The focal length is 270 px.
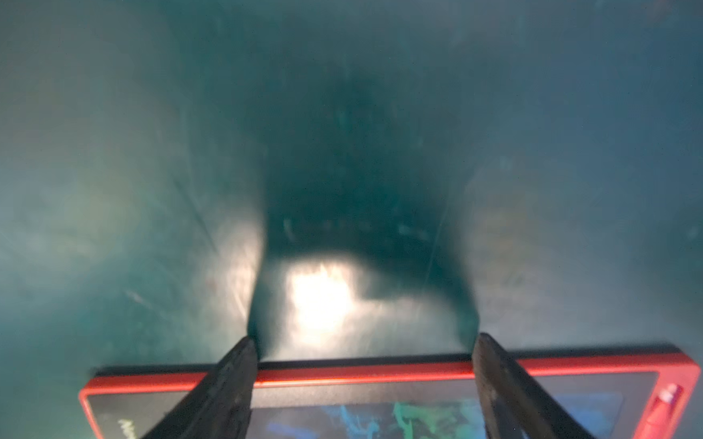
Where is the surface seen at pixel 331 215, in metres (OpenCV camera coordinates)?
(-0.006, -0.001, 0.079)

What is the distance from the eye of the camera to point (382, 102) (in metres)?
0.067

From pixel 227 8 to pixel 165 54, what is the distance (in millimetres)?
18

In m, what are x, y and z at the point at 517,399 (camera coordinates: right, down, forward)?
(0.045, 0.045, 0.074)

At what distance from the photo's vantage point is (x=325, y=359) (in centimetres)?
10.0

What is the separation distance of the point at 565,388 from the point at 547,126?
0.294ft

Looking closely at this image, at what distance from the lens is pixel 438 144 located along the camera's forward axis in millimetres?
71

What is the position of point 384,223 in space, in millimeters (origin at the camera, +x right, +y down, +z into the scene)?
(10, 1, 80)

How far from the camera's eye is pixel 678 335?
0.096 meters

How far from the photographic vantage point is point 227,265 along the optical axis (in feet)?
0.279

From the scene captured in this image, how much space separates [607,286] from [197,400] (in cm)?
12.6

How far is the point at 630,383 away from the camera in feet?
0.325

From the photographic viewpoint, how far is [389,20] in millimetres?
60

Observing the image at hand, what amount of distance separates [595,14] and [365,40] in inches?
2.18

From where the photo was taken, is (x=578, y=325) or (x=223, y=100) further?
(x=578, y=325)

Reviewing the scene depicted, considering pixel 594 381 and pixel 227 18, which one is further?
pixel 594 381

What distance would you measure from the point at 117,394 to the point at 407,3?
0.474ft

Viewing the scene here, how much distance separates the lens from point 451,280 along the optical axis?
0.087 m

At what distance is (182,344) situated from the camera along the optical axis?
97 millimetres
